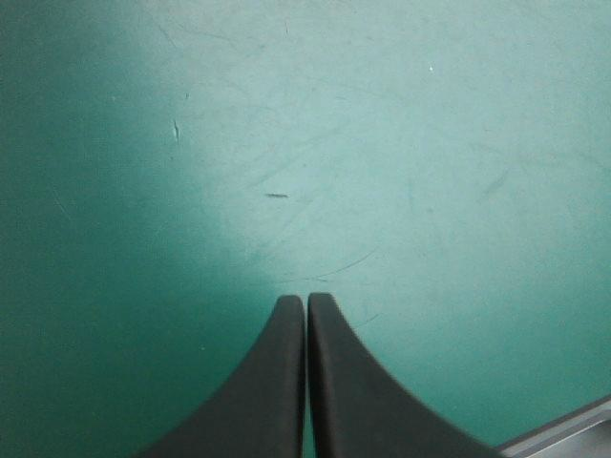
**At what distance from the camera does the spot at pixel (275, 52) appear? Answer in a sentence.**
Looking through the camera, the spot at pixel (275, 52) is about 0.206 m away.

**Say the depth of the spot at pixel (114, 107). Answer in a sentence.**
The image puts the spot at pixel (114, 107) at a depth of 0.193 m.

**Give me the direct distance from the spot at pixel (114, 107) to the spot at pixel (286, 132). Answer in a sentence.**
The distance separating the spot at pixel (114, 107) and the spot at pixel (286, 132) is roughly 0.071 m.

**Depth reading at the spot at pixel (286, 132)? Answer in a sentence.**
From where the picture was taken, the spot at pixel (286, 132) is about 0.202 m away.

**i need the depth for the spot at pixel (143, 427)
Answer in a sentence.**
Along the camera's viewing axis, the spot at pixel (143, 427) is 0.180 m out.

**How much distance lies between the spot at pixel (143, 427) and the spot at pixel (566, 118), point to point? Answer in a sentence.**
Measured in 3D, the distance from the spot at pixel (143, 427) to the spot at pixel (566, 118) is 0.224 m.

